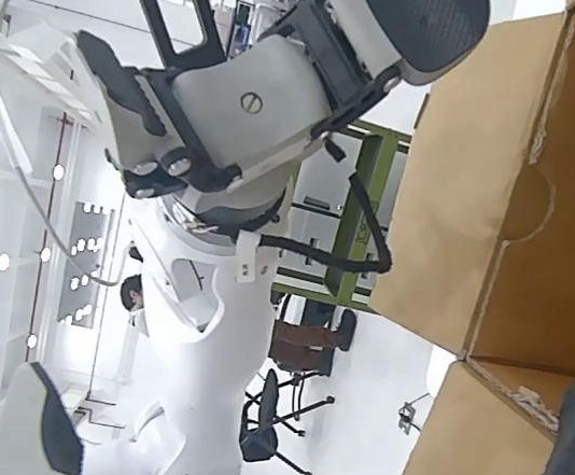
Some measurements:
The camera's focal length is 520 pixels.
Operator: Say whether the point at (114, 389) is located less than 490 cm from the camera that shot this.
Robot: no
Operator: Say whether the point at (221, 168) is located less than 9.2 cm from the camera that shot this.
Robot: no
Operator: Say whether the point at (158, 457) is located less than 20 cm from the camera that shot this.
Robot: no
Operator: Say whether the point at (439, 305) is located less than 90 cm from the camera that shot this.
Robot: yes
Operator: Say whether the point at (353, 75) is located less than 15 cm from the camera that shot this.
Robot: no
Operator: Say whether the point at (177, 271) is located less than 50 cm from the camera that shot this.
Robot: yes
